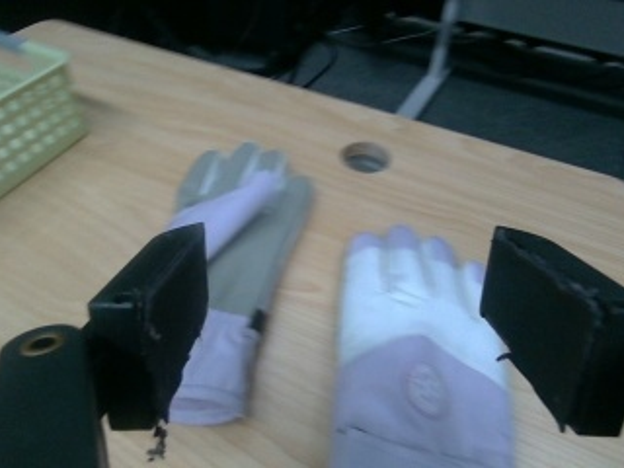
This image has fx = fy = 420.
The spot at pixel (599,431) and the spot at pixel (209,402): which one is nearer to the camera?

the spot at pixel (599,431)

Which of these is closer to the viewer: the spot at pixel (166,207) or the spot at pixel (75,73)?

the spot at pixel (166,207)

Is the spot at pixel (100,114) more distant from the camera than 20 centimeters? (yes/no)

yes

